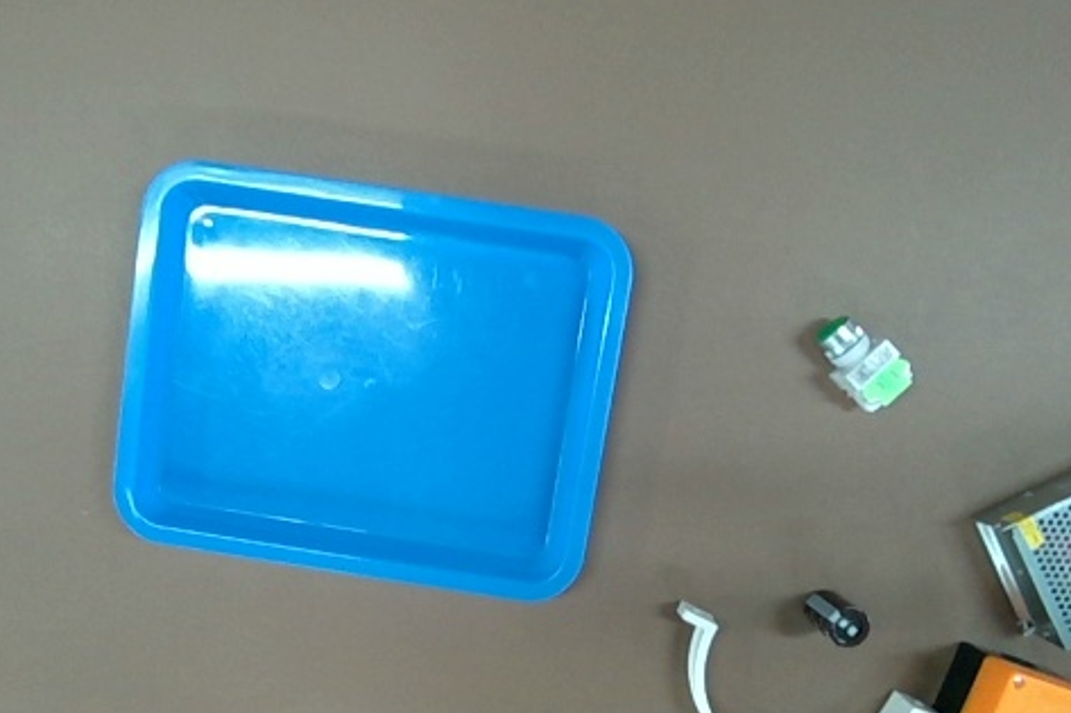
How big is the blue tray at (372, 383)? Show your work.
True span ~ 33.2 cm
Opposite edges: (129, 343), (608, 416)
Span in the image = sqrt((608 - 129)**2 + (416 - 343)**2) = 485 px
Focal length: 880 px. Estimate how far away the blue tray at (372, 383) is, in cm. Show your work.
Depth = focal length * true span / span in the image = 880 * 33.2 / 485 = 60.2 cm
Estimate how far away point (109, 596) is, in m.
0.655
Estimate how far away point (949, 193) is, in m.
0.595
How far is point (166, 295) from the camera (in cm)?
61.0
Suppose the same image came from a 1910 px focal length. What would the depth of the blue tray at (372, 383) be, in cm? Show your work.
Depth = focal length * true span / span in the image = 1910 * 33.2 / 485 = 130.7 cm
